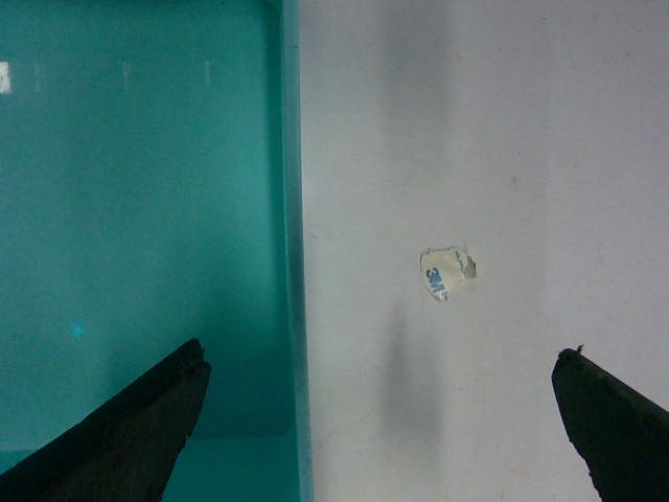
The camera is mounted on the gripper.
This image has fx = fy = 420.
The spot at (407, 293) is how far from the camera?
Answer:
The depth is 218 millimetres.
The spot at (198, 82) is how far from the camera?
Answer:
The depth is 208 millimetres.
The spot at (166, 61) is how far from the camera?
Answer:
The depth is 206 millimetres.
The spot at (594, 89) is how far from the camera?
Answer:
The depth is 222 millimetres.
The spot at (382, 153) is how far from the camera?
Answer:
The depth is 214 millimetres.
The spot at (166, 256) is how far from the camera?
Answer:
The depth is 213 millimetres.
